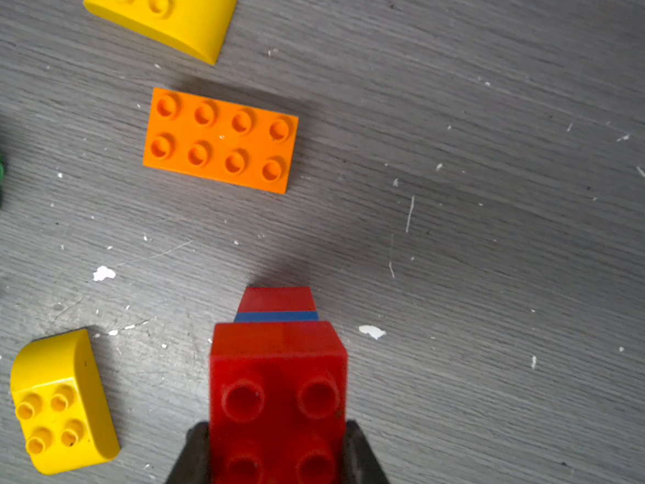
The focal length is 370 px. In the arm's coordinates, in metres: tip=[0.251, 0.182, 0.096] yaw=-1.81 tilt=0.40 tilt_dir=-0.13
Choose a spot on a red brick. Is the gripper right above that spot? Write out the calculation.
Red brick: at (276, 438)
Spot straight below the gripper: (282, 439)
Error right in the picture ~ 0.000 m
Error up in the picture ~ 0.008 m
Picture right, in the arm's axes = (cos(yaw), sin(yaw)) = (cos(-1.81), sin(-1.81)) = (-0.237, -0.972)
Picture up, in the arm's axes = (-sin(yaw), cos(yaw)) = (0.972, -0.237)
Move = error right * picture right + error up * picture up = 0.000 * (-0.237, -0.972) + 0.008 * (0.972, -0.237) = (0.008, -0.002) m
New position = tip + move = (0.251, 0.182) + (0.008, -0.002) = (0.259, 0.180) m
Length of the move = sqrt(0.008**2 + (-0.002)**2) = 0.008 m
Lined up (within 0.02 m)? 0.008 < 0.02, so yes
